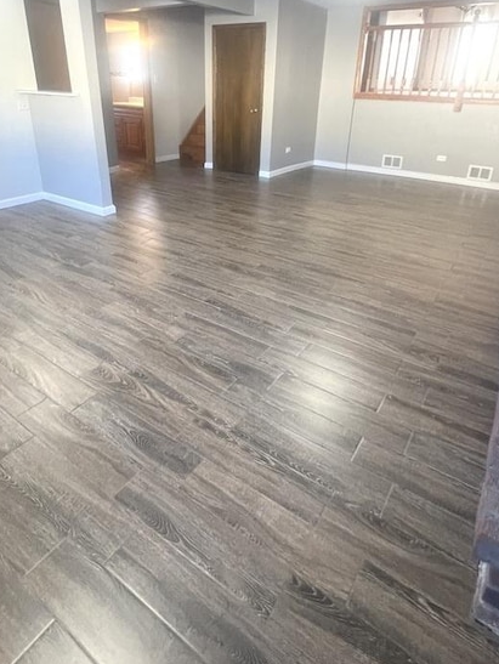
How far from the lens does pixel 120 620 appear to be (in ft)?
4.13

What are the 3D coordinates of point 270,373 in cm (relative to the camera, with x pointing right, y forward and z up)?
(10, 215, -18)

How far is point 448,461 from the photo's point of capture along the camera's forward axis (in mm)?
1750

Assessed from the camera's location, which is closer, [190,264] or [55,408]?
[55,408]

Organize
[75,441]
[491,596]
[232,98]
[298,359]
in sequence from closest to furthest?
[491,596]
[75,441]
[298,359]
[232,98]

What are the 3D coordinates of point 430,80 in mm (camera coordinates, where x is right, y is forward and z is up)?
(2646, 5443, 3694)

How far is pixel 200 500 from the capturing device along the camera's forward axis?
156 cm

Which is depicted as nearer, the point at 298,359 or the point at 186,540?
the point at 186,540

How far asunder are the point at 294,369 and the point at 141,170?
197 inches

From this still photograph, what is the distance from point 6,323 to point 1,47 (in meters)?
3.12

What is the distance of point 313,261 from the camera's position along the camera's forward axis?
3.36 meters

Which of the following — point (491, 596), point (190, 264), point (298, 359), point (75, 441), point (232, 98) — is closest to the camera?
point (491, 596)

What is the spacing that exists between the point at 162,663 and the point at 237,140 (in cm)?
598

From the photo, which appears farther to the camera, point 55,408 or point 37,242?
point 37,242

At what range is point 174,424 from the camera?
6.03 ft

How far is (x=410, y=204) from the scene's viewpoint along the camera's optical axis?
490cm

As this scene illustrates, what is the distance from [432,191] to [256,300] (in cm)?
409

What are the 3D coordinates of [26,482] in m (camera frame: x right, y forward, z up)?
(-0.82, 1.58, -0.53)

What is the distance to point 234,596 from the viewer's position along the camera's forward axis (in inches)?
52.1

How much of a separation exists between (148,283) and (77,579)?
1.90m

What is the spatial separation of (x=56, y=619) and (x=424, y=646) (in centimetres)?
99

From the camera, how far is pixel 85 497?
61.0 inches

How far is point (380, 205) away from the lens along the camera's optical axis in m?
4.82
